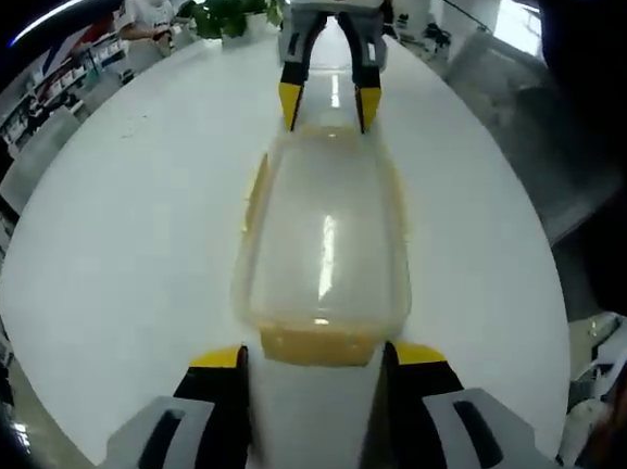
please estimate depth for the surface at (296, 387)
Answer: Roughly 11.0cm from the viewpoint.
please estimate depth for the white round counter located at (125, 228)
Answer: Roughly 17.4cm from the viewpoint.
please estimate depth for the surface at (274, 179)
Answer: Roughly 19.2cm from the viewpoint.
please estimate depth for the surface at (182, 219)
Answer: Roughly 17.5cm from the viewpoint.
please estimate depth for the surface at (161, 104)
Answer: Roughly 33.5cm from the viewpoint.
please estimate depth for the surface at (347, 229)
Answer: Roughly 16.2cm from the viewpoint.
